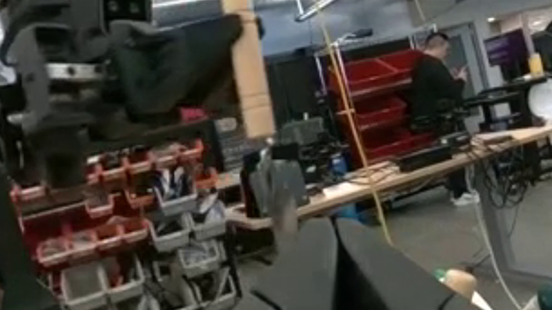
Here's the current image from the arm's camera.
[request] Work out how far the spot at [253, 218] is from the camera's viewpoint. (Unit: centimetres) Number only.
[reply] 246.8
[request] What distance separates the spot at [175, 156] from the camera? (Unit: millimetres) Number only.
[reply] 2402
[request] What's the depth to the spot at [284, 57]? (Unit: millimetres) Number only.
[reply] 4958
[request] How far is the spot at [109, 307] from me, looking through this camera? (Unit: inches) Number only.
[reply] 89.8
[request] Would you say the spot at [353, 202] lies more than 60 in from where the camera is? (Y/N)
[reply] Y
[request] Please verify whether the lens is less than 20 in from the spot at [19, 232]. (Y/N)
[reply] N
